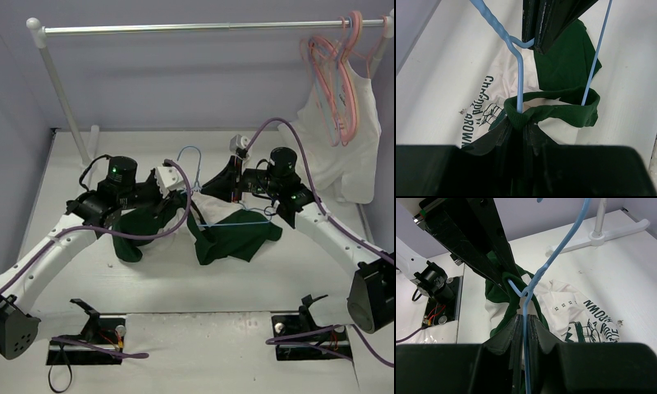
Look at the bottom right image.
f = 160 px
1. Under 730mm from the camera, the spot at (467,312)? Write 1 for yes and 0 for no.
1
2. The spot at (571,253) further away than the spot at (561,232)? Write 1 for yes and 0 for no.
0
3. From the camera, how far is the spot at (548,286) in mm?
511
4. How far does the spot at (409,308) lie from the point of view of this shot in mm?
578
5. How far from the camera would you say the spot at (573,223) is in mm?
694
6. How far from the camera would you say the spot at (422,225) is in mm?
141
